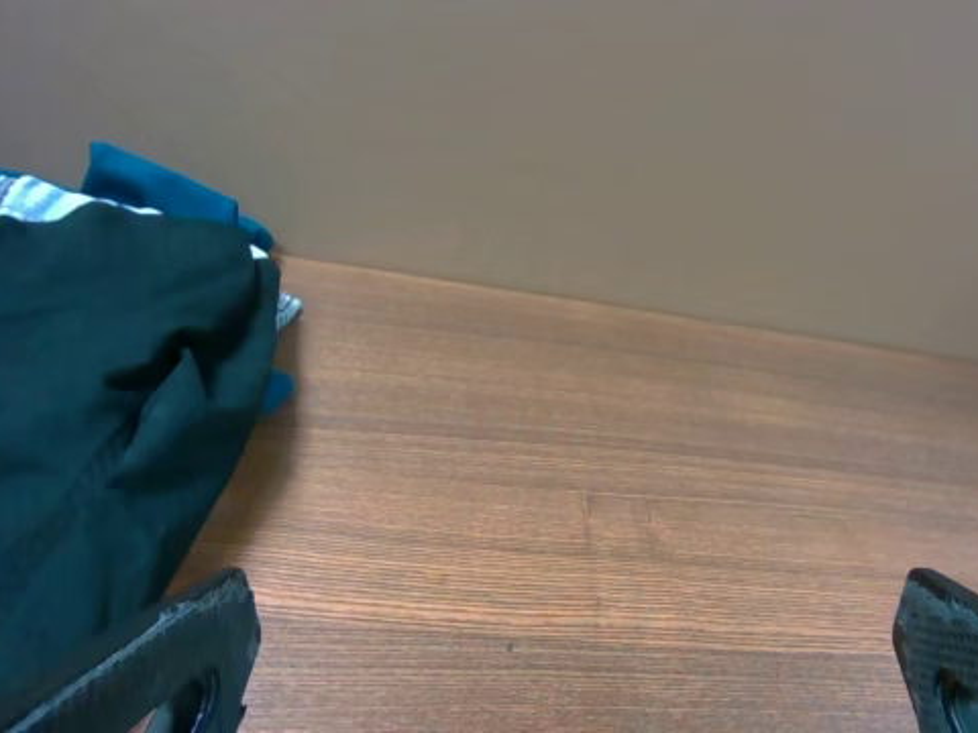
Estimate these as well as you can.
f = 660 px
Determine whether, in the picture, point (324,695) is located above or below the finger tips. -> In the picture, point (324,695) is below the finger tips.
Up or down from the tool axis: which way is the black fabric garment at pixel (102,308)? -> It's down.
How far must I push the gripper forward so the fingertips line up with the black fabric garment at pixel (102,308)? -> 241 mm ahead.
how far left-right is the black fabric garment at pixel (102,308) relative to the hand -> Best guess: 244 mm left.
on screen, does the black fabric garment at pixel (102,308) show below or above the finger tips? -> In the 2D image, the black fabric garment at pixel (102,308) is above the finger tips.
